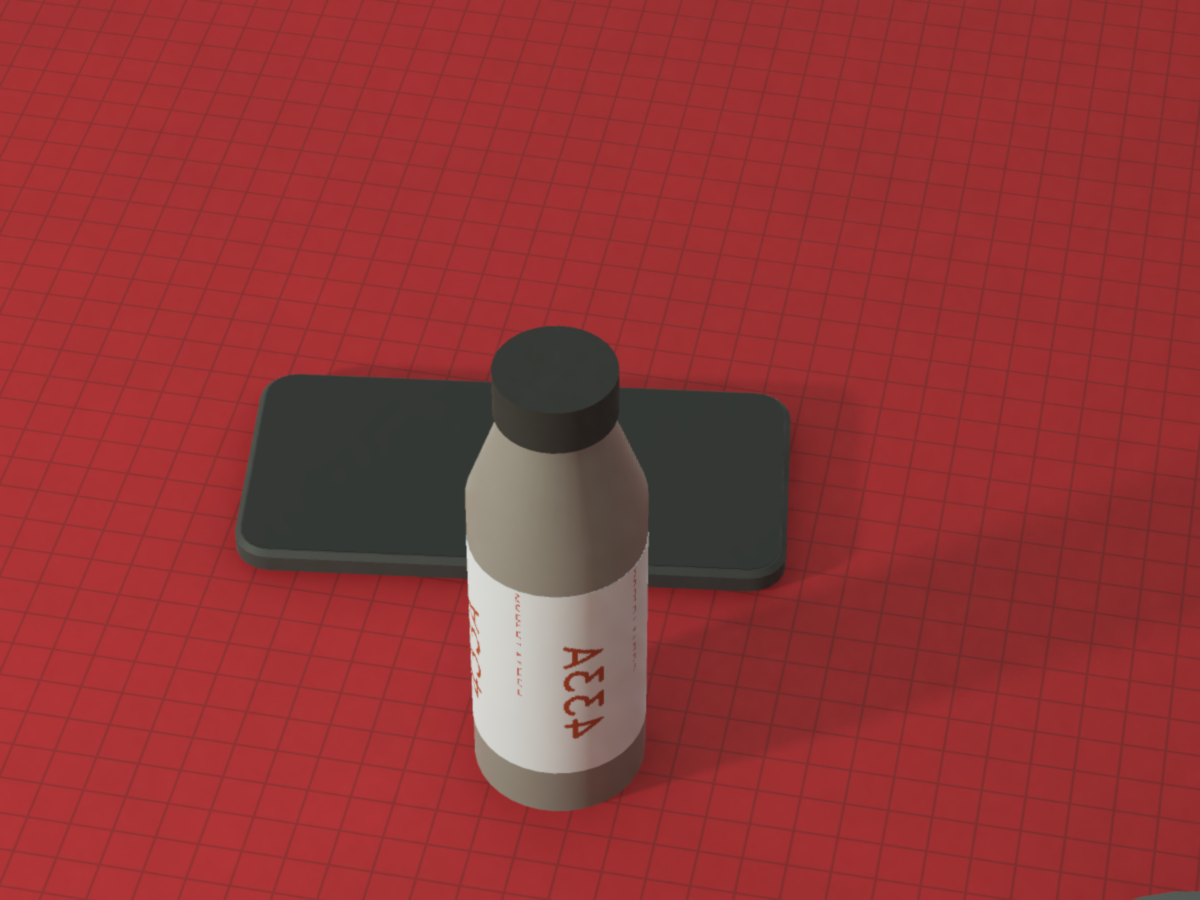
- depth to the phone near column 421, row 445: 967 millimeters
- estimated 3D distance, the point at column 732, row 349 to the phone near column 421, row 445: 101 millimeters
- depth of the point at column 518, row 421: 800 millimeters
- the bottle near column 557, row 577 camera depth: 823 millimeters
